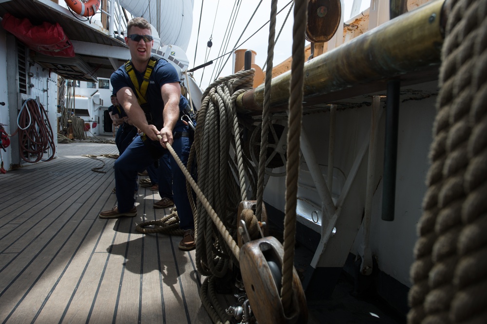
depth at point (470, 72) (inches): 34.6
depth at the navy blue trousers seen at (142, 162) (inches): 115.4
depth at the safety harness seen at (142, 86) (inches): 110.9
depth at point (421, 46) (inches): 46.2
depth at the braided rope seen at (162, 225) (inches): 116.5
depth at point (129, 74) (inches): 111.4
